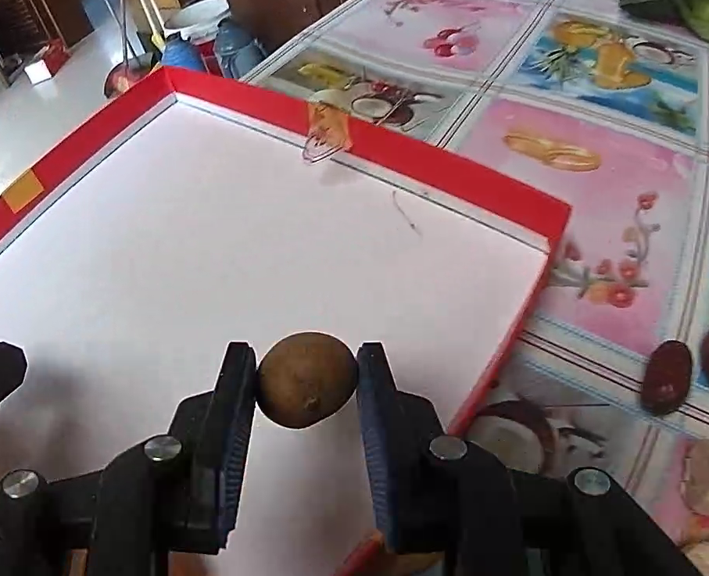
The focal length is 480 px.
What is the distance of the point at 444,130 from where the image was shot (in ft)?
0.832

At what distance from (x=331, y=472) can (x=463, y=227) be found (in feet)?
0.377

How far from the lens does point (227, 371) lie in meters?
0.106

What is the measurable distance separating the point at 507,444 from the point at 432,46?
0.276 meters

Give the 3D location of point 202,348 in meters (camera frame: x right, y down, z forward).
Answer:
(-0.060, 0.025, 0.184)

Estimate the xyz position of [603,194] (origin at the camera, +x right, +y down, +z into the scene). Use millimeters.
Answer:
(121, -42, 208)

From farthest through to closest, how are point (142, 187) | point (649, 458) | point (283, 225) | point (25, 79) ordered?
point (25, 79) > point (142, 187) > point (283, 225) > point (649, 458)

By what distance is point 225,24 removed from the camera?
4.557 ft

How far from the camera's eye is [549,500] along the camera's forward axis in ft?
0.242

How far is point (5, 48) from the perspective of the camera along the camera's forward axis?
286.5 cm

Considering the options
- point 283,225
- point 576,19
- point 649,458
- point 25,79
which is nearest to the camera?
point 649,458

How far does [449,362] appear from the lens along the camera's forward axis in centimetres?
17.1

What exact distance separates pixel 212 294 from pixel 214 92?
0.453 feet

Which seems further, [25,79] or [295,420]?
[25,79]

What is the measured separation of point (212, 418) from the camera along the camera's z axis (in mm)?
89

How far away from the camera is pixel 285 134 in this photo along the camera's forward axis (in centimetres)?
24.8

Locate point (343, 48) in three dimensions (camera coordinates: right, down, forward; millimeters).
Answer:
(-5, -170, 314)

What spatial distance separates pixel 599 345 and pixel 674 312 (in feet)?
0.131

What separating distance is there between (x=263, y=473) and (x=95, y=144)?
0.225m

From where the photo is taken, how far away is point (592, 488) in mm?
72

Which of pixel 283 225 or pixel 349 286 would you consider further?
pixel 283 225

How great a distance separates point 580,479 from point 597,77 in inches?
10.91

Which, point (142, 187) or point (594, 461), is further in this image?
point (142, 187)
